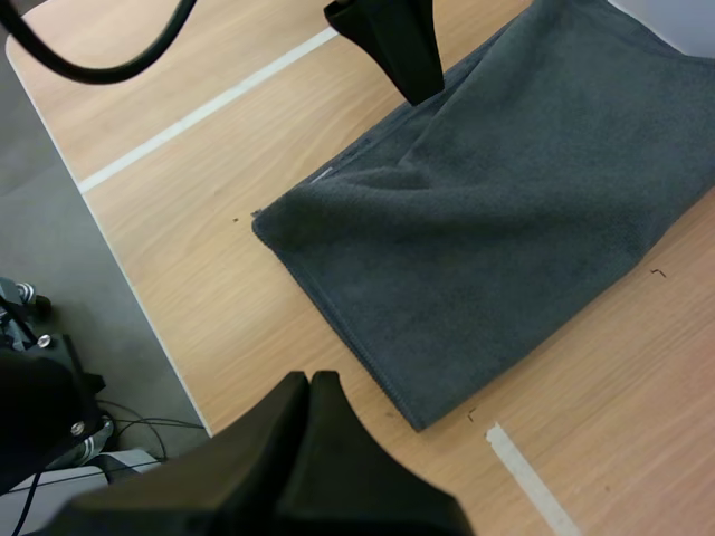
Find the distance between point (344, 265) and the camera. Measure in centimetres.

Somewhere near 29.1 centimetres.

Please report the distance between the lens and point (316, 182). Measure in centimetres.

I'd estimate 30.4 centimetres.

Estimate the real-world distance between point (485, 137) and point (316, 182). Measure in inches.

Around 4.9 inches, point to point.

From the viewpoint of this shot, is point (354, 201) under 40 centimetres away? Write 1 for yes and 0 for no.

1

